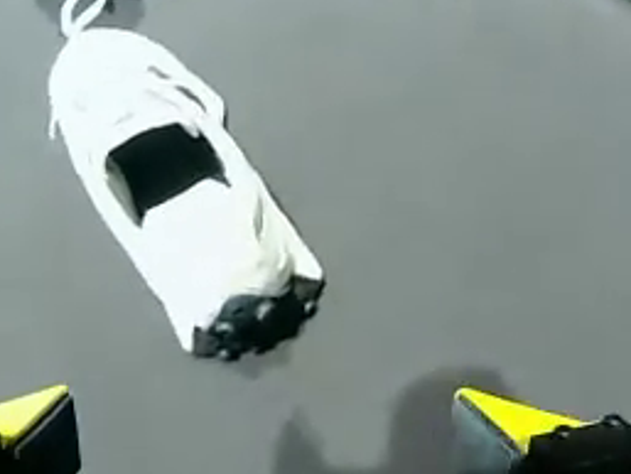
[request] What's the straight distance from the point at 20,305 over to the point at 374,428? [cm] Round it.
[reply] I'd say 26 cm.
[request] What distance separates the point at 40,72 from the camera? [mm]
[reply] Its depth is about 446 mm.
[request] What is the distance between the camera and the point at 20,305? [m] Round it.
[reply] Depth: 0.33 m.
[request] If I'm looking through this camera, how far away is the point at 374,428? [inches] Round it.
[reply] It's 10 in away.
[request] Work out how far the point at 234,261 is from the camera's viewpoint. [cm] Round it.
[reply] The point at 234,261 sits about 22 cm away.
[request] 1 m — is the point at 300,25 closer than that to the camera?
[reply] Yes.
